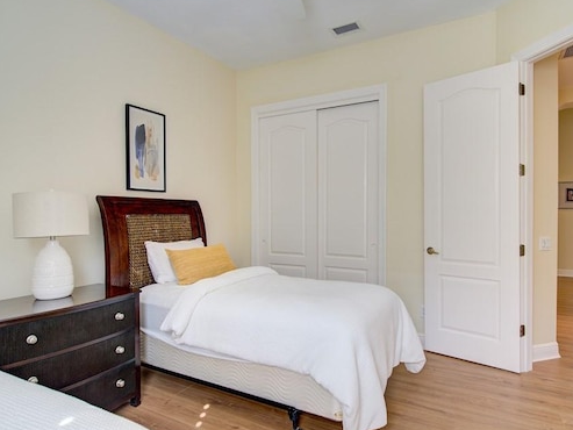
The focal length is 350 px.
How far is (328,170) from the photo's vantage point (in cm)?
370

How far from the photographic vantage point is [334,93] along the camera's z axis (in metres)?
3.60

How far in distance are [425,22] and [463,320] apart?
8.58 feet

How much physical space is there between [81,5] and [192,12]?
788 millimetres

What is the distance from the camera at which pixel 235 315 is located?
2.08m

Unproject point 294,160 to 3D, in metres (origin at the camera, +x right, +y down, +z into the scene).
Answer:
(0.10, -0.60, 3.92)

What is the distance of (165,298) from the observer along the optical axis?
2497 millimetres

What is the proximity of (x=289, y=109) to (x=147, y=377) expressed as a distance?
2871 millimetres

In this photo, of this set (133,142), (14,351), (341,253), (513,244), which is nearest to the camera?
(14,351)

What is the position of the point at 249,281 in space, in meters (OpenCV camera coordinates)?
(-0.26, 0.49, 2.59)

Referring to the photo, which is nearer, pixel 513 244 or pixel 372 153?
pixel 513 244

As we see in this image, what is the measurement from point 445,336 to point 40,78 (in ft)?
11.9

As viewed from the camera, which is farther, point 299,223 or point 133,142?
point 299,223

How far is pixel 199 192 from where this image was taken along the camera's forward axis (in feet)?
12.3

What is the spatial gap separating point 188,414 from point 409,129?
9.41 ft

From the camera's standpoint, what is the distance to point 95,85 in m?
2.81

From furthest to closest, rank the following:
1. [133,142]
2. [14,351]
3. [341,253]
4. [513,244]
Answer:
[341,253]
[133,142]
[513,244]
[14,351]

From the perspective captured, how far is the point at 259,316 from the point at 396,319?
91 cm

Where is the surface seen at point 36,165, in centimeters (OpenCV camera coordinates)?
(-163, -32, 246)

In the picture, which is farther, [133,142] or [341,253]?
[341,253]

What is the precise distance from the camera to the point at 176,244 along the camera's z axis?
307 centimetres

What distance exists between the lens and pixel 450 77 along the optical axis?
3.01 meters

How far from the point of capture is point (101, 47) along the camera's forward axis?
286 cm
